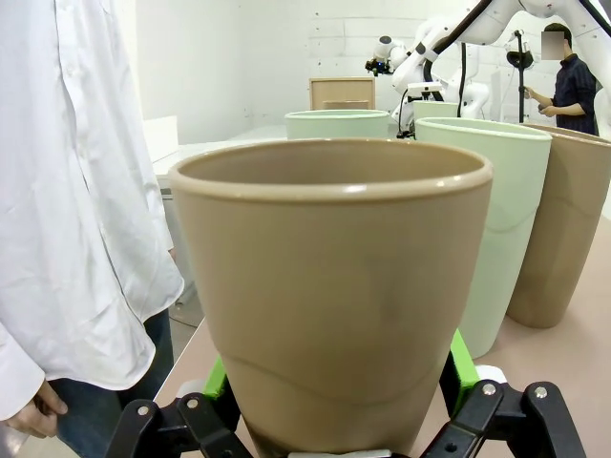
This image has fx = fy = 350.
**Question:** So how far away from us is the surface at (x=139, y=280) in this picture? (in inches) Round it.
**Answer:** 17

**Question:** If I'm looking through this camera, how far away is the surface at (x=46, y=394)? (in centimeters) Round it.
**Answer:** 28

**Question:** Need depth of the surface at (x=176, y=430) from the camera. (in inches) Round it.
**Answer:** 3

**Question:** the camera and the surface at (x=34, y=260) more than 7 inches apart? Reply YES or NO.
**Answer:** YES.

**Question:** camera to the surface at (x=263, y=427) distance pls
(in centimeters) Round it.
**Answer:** 9

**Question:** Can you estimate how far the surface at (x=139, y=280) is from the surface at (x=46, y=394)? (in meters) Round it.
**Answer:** 0.21

